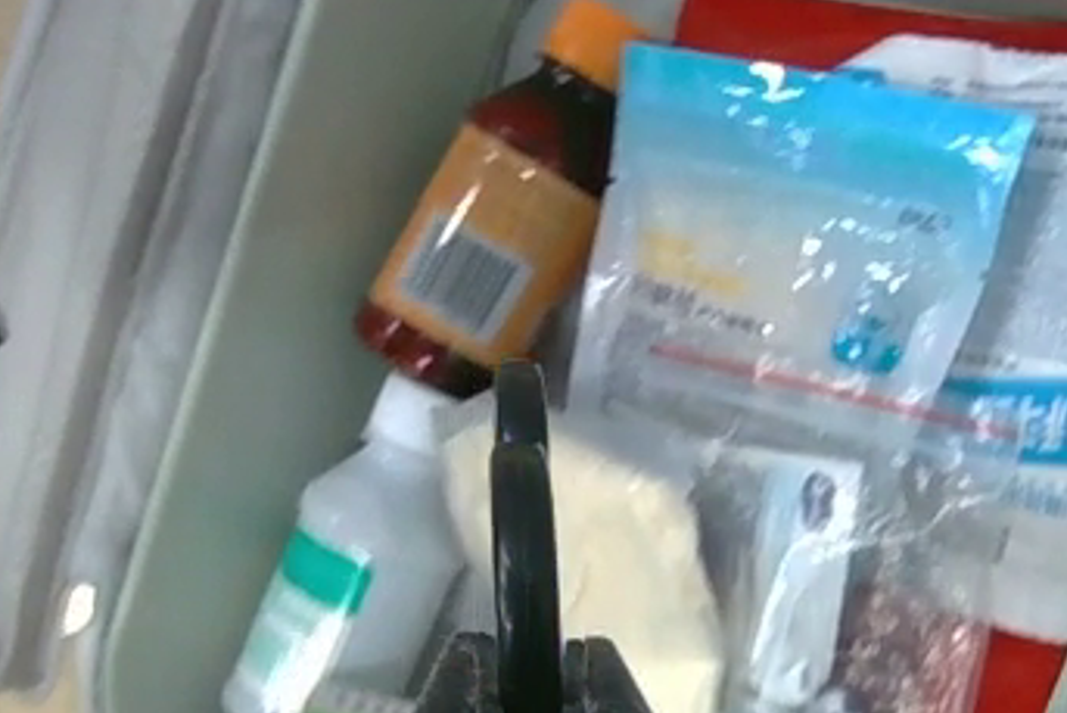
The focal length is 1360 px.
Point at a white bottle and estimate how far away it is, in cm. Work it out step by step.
Pixel: (374, 549)
Edges: (286, 542), (439, 604)
Size in pixels = sqrt((439 - 286)**2 + (604 - 542)**2) = 165 px
True size ~ 4.2 cm
Depth = focal length * true size / size in pixels = 1360 * 4.2 / 165 = 34.6 cm
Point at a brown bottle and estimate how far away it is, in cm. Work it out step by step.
Pixel: (483, 269)
Edges: (422, 382), (620, 15)
Size in pixels = sqrt((620 - 422)**2 + (382 - 15)**2) = 417 px
True size ~ 9.8 cm
Depth = focal length * true size / size in pixels = 1360 * 9.8 / 417 = 32.0 cm
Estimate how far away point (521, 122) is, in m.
0.318
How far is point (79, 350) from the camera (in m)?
0.322
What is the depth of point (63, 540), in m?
0.336
